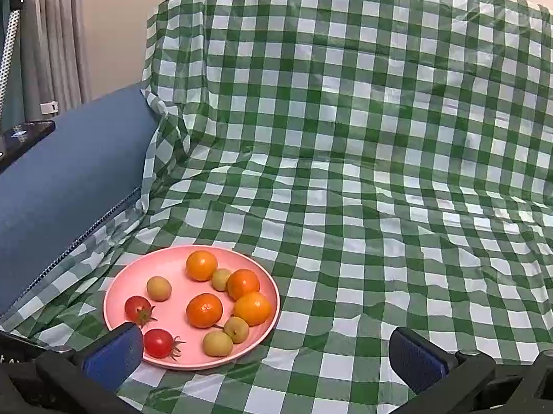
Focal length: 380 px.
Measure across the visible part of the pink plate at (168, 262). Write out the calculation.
Physical size ≈ 19.6 cm
Edges: (103, 307), (279, 307)
Size in the image = 279 - 103 = 176 px
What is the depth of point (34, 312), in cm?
35.6
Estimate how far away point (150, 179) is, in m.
0.58
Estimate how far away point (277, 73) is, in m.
0.70
